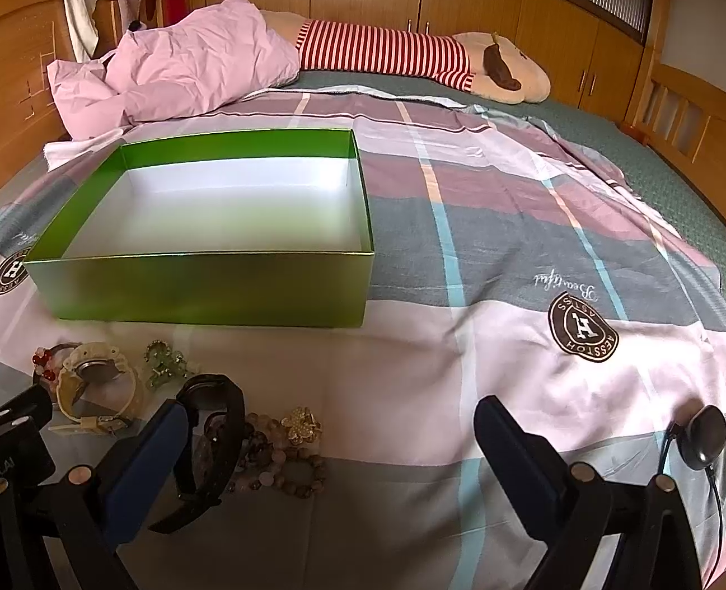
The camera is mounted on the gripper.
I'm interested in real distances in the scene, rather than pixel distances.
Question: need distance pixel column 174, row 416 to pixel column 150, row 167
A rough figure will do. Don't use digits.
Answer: three hundred fifty-eight millimetres

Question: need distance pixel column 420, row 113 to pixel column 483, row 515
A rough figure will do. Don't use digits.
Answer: six hundred sixty-nine millimetres

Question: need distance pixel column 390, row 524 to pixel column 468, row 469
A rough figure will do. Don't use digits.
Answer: fifty-eight millimetres

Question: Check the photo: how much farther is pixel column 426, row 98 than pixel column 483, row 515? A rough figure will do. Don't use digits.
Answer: four hundred eighty-four millimetres

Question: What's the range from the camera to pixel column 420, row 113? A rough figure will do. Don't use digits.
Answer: six hundred nineteen millimetres

